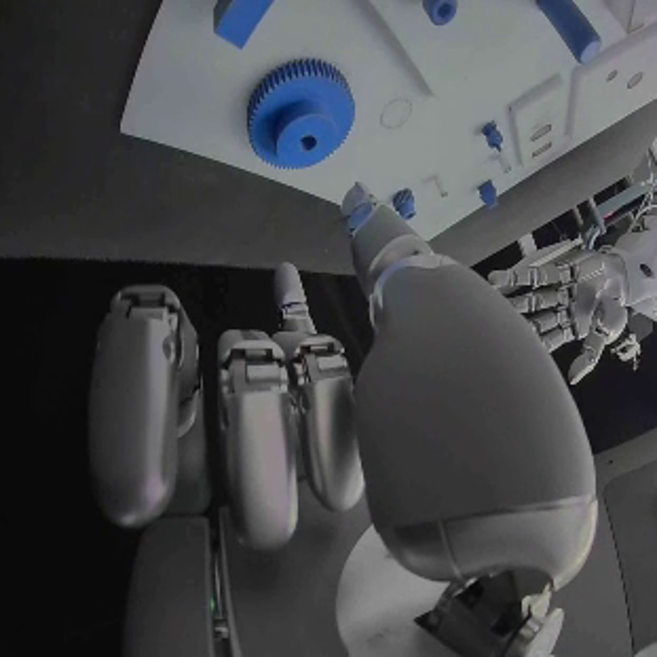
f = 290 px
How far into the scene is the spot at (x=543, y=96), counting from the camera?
The distance between the camera and the spot at (x=543, y=96) comes out to 6.0 inches.
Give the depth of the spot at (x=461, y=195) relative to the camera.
From where the picture was taken, the spot at (x=461, y=195) is about 11.6 inches away.
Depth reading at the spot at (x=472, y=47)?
The z-distance from the camera to the spot at (x=472, y=47) is 4.3 inches.
